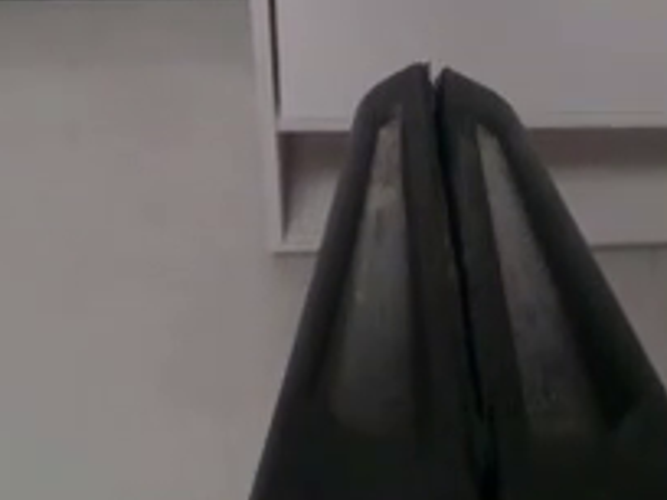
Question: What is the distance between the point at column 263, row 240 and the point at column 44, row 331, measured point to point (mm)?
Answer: Somewhere around 164 mm.

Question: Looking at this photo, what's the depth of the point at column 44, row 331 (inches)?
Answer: It's about 28.9 in away.

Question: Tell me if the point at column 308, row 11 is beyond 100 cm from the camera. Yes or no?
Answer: no

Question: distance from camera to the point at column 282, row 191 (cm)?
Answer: It's roughly 71.2 cm from the lens.

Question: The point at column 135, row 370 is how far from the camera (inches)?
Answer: Looks like 28.4 in.

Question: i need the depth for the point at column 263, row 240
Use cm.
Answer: The depth is 77.4 cm.

